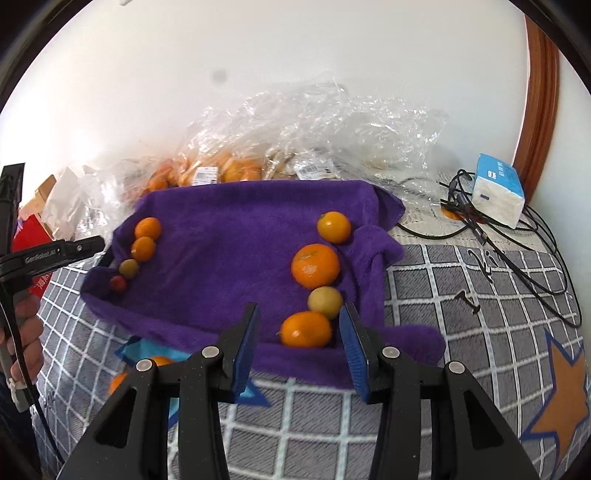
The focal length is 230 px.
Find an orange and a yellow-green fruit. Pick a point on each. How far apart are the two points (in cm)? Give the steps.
Orange: pixel (314, 265), depth ≈ 18.8 cm
Yellow-green fruit: pixel (325, 300), depth ≈ 16.9 cm
Difference across the image ≈ 2.7 cm
Depth difference = 18.8 - 16.9 = 1.9 cm
Distance = √(difference across the image² + depth difference²) = √(2.7² + 1.9²) = 3.3 cm
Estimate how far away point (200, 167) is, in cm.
34.6
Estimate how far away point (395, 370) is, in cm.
6.4
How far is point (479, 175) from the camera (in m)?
0.24
